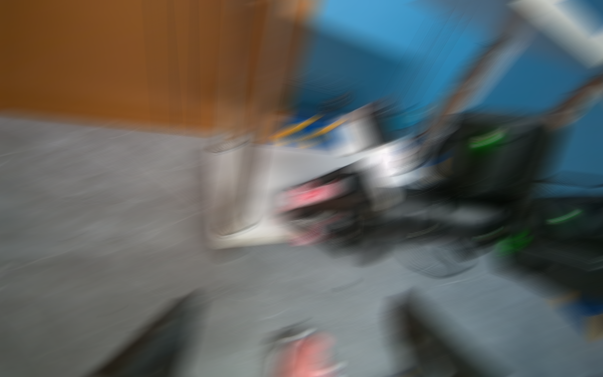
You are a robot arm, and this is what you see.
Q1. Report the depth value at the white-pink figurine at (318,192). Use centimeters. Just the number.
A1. 26.3

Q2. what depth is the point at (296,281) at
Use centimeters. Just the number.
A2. 31.1

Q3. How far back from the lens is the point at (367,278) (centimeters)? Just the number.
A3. 35.2

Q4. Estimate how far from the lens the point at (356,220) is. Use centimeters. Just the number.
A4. 20.8

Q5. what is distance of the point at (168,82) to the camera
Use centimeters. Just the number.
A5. 43.4

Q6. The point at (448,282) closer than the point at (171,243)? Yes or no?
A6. no

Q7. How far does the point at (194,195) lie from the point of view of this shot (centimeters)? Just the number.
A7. 36.0

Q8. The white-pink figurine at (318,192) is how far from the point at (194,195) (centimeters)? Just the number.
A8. 22.2

